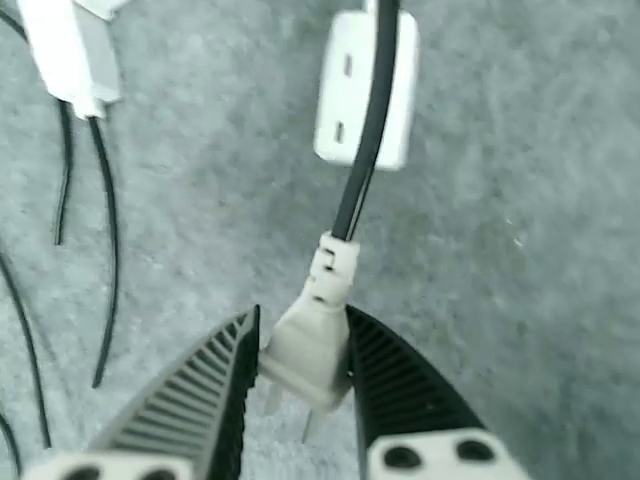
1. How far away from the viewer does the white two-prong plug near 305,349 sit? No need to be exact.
Approximately 11 cm.
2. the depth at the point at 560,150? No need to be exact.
Somewhere near 15 cm.
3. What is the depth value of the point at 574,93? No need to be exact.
I'd say 15 cm.
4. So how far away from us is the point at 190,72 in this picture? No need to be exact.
It's about 19 cm away.
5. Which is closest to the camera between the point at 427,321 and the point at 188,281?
The point at 427,321 is in front.
